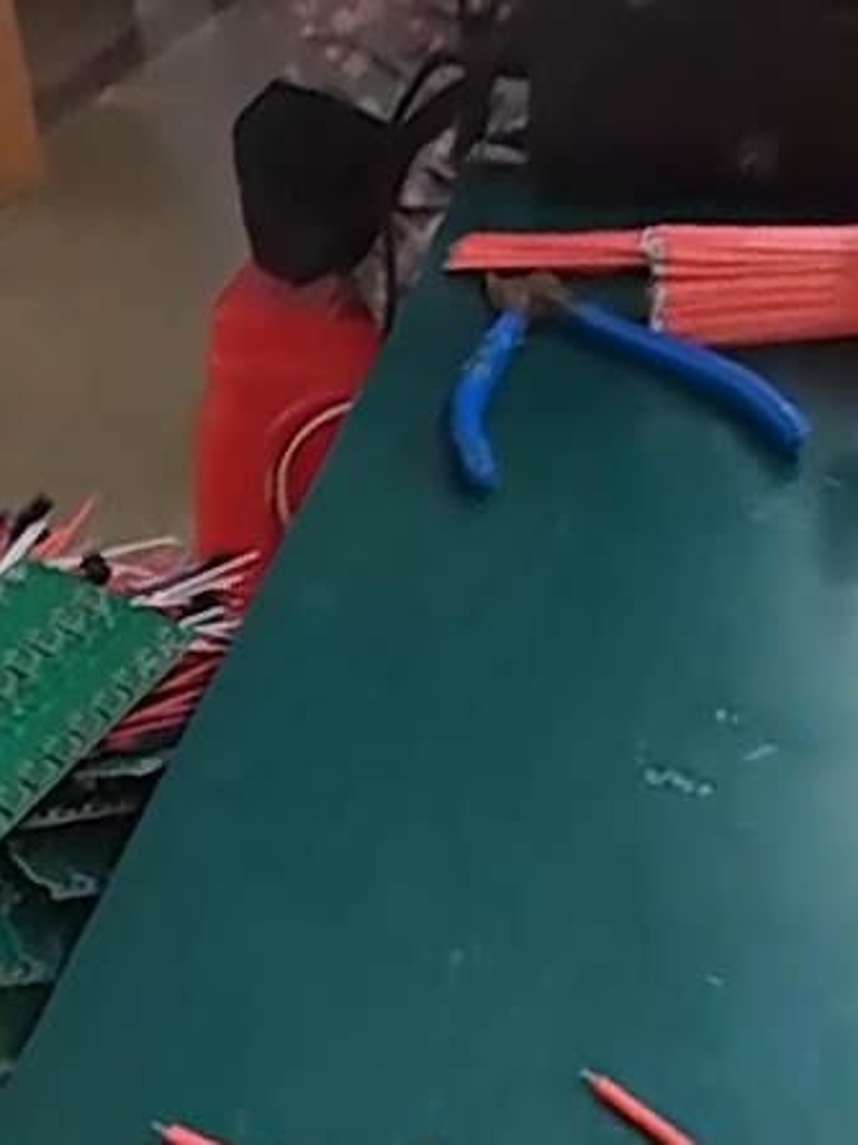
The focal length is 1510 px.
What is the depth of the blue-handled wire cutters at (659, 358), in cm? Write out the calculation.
Opposite edges: (449, 439), (793, 403)
True span ~ 10.6 cm
Span in pixels = sqrt((793 - 449)**2 + (439 - 403)**2) = 346 px
Depth = focal length * true span / span in pixels = 1510 * 10.6 / 346 = 46.3 cm
